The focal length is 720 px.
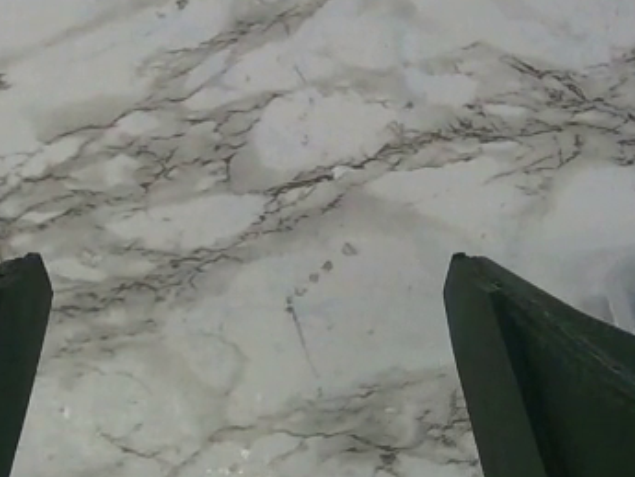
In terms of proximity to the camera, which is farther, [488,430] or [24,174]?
[24,174]

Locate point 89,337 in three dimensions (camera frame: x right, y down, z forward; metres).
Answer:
(-0.102, 0.044, 0.320)

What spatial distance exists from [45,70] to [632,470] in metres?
0.363

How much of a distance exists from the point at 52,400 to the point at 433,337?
0.544ft

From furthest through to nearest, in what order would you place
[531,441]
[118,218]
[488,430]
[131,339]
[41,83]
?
[41,83], [118,218], [131,339], [488,430], [531,441]

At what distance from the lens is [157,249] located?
12.97 inches

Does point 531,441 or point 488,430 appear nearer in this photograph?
point 531,441

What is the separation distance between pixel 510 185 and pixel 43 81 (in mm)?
243

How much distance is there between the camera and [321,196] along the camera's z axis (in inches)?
12.85

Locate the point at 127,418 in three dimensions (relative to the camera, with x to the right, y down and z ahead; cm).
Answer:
(-8.0, 7.6, 30.6)

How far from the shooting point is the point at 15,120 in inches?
14.40

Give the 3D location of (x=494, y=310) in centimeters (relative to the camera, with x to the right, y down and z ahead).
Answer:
(2.9, 1.2, 12.3)

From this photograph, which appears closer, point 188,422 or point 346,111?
point 188,422

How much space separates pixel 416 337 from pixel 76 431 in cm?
14.9

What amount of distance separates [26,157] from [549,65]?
258 millimetres

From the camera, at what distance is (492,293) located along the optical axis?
124mm

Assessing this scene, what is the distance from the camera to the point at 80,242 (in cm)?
33.7

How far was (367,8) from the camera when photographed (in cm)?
35.6

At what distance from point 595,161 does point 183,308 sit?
0.189 m

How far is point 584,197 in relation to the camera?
308 mm

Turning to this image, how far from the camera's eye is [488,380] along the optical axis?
0.424 feet

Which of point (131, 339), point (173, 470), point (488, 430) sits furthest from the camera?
point (131, 339)

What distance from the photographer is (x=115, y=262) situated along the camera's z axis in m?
0.331
